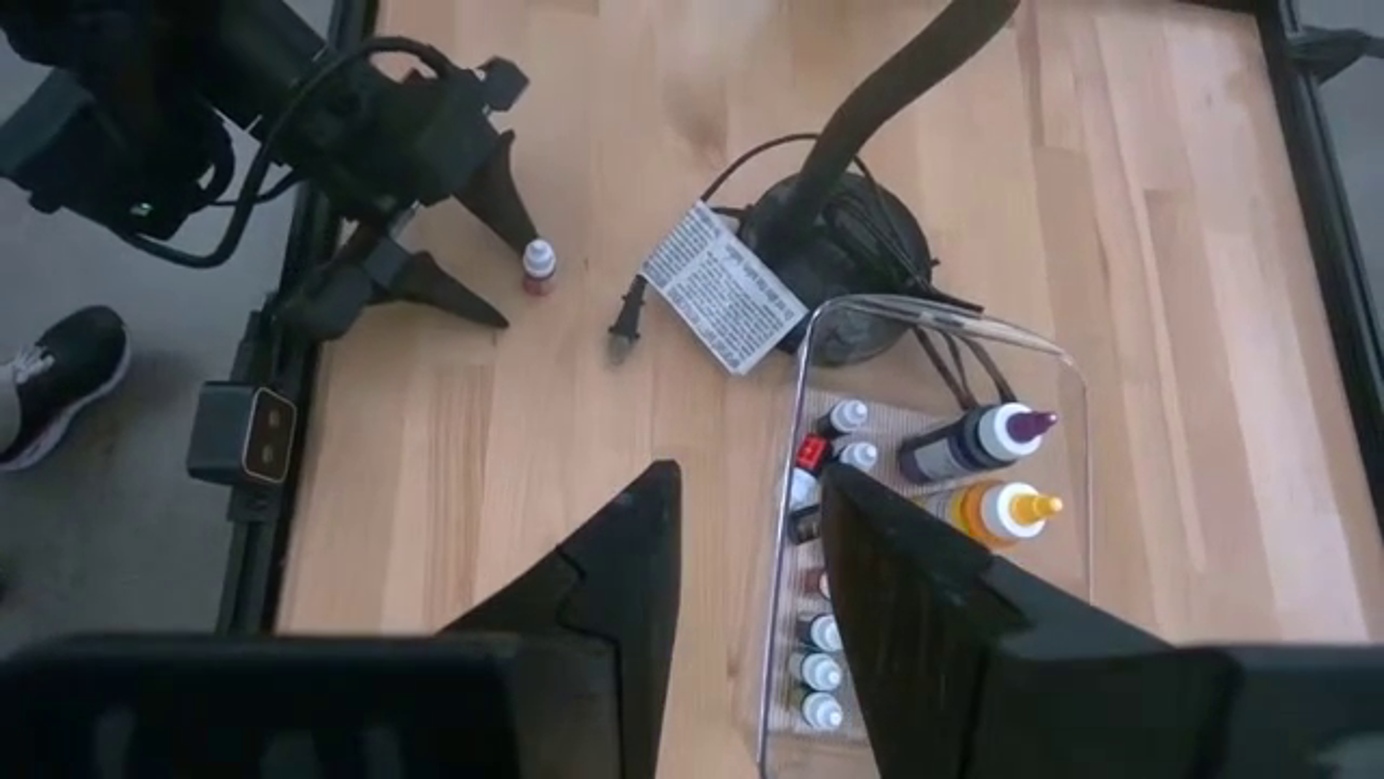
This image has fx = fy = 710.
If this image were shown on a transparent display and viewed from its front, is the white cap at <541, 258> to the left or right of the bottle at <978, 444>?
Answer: left
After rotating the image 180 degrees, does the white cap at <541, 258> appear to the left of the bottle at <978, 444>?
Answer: no
